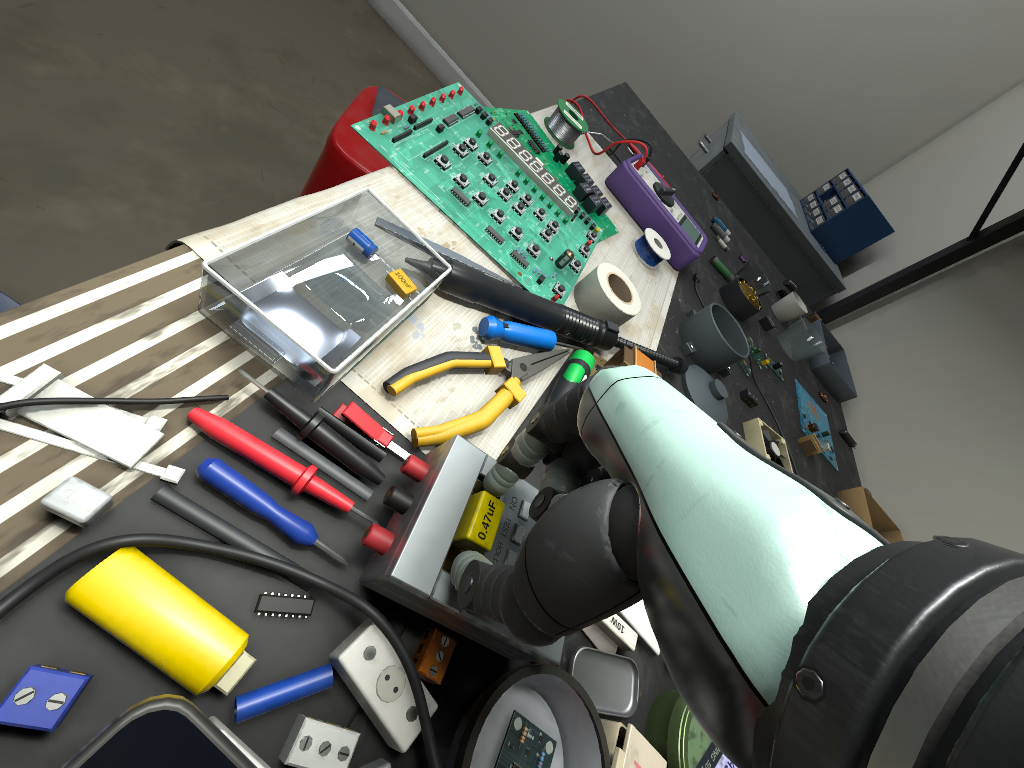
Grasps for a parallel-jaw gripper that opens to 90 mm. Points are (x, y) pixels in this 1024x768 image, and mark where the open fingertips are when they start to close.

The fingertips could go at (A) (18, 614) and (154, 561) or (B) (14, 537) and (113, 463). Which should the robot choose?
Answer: B

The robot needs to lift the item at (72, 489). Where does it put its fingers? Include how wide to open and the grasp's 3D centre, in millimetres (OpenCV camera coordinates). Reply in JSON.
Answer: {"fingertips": [[27, 550], [127, 467]], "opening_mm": 34, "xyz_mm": [-154, 43, 147]}

